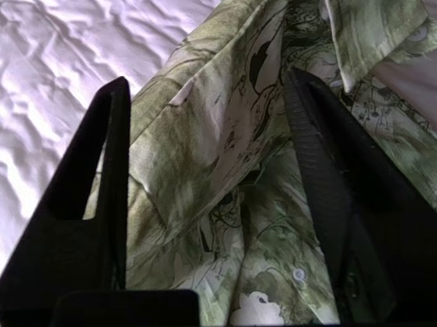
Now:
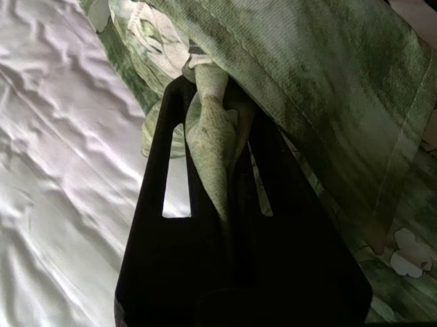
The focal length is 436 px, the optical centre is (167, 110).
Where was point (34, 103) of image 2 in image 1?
[78, 48]
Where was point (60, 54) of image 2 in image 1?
[104, 11]
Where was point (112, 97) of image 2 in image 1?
[148, 51]
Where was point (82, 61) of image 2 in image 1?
[123, 19]
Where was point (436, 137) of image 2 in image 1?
[427, 115]
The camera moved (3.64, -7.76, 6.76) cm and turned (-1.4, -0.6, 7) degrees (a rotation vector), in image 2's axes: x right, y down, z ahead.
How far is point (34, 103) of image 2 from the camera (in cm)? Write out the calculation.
Match in image 1: (78, 48)
Lens distortion: small
With the camera's turn undone = (78, 48) rotated by (1.4, 0.6, -7) degrees = (75, 48)
Shift in y = 48 - 103 = -55 px
Pixels from centre = 48 - 110 = -62 px
Depth = (focal length * move down - pixels from centre * move ahead) / shift = (436 * (-7.76) - (-62) * 6.76) / (-55) = (-3383.36 - (-419.12)) / (-55) = -2964.24 / (-55) = 53.9 cm
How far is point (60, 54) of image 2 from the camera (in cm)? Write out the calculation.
Match in image 1: (104, 11)
Lens distortion: small
With the camera's turn undone = (104, 11) rotated by (1.4, 0.6, -7) degrees = (96, 8)
Shift in y = 8 - 54 = -46 px
Pixels from centre = 8 - 110 = -102 px
Depth = (focal length * move down - pixels from centre * move ahead) / shift = (436 * (-7.76) - (-102) * 6.76) / (-46) = (-3383.36 - (-689.52)) / (-46) = -2693.84 / (-46) = 58.6 cm
